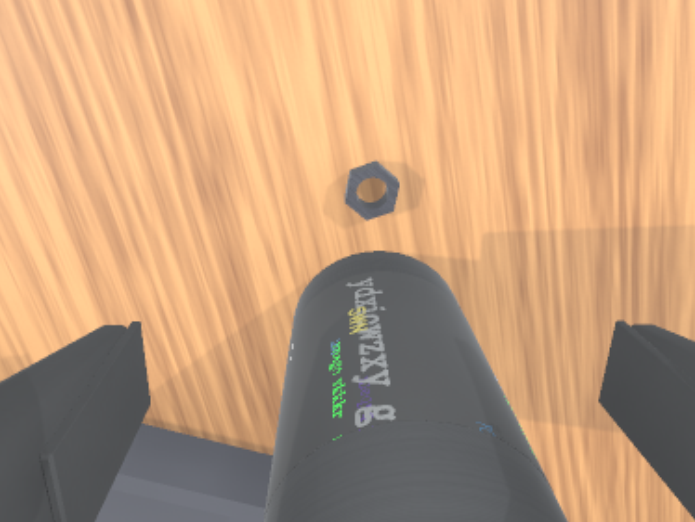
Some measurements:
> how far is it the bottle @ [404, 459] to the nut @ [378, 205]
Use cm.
Estimated: 7.8cm.
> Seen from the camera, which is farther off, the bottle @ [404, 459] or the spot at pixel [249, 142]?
The spot at pixel [249, 142] is further away.
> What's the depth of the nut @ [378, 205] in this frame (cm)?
The camera is 13.9cm from the nut @ [378, 205].
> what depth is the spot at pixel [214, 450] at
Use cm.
Close to 16.8cm.
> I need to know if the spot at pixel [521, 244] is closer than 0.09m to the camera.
no
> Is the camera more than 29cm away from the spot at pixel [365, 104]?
no
